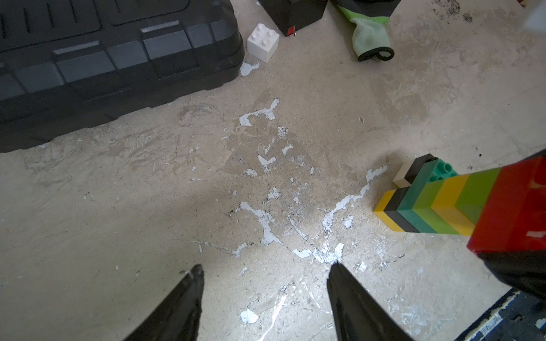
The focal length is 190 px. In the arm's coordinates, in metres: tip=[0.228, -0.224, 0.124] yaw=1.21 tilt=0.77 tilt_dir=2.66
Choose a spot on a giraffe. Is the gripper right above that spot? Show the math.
Giraffe: pixel (437, 203)
Spot straight below the gripper: (258, 250)
Gap right in the picture ≈ 0.140 m
Gap up in the picture ≈ 0.039 m
Picture right, in the arm's axes = (cos(yaw), sin(yaw)) = (cos(1.21), sin(1.21)) = (0.353, 0.936)
Picture up, in the arm's axes = (-sin(yaw), cos(yaw)) = (-0.936, 0.353)
Move = gap right · picture right + gap up · picture up = 0.140 · (0.353, 0.936) + 0.039 · (-0.936, 0.353) = (0.013, 0.145) m
Target = tip + move = (0.228, -0.224) + (0.013, 0.145) = (0.241, -0.079) m
Distance to move = √(0.013² + 0.145²) = 0.146 m
Lined up (within 0.02 m)? 0.146 ≥ 0.02, so no
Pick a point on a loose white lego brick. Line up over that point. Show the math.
Loose white lego brick: pixel (263, 41)
Spot straight below the gripper: (258, 250)
Gap right in the picture ≈ 0.002 m
Gap up in the picture ≈ 0.236 m
Picture right, in the arm's axes = (cos(yaw), sin(yaw)) = (cos(1.21), sin(1.21)) = (0.353, 0.936)
Picture up, in the arm's axes = (-sin(yaw), cos(yaw)) = (-0.936, 0.353)
Move = gap right · picture right + gap up · picture up = 0.002 · (0.353, 0.936) + 0.236 · (-0.936, 0.353) = (-0.220, 0.085) m
Target = tip + move = (0.228, -0.224) + (-0.220, 0.085) = (0.008, -0.139) m
Distance to move = √((-0.220)² + 0.085²) = 0.236 m
Lined up before moving (within 0.02 m)? 0.236 ≥ 0.02, so no
